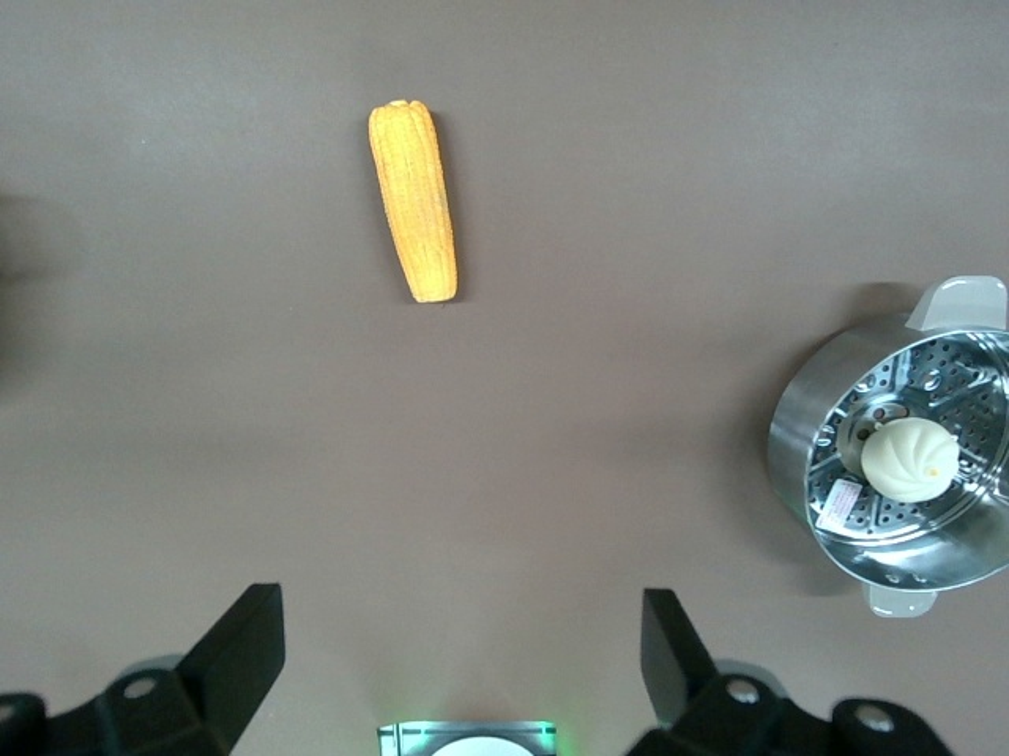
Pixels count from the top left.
How wide is the corn seen at (401,126), for grasping purposes? Answer in millimetres. Answer in JSON.
=> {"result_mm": 48}
From end to end, how long is the corn seen at (401,126)? Answer in millimetres. Answer in JSON.
=> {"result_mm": 154}
Can you estimate how far the pot seen at (912,523) is from the corn seen at (401,126)? Answer in millimetres. Answer in JSON.
=> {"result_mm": 607}
